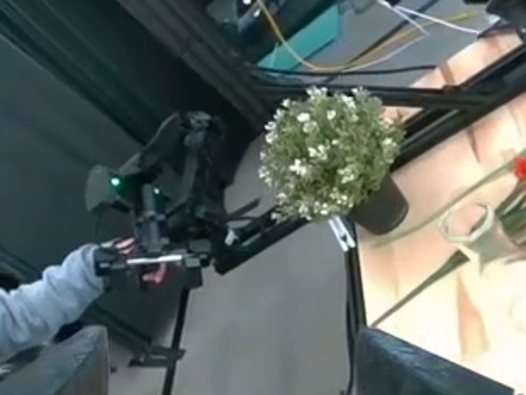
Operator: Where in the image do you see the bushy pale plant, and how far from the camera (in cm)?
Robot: 328,151, 64.4 centimetres
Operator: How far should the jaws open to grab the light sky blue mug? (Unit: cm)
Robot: light sky blue mug not visible
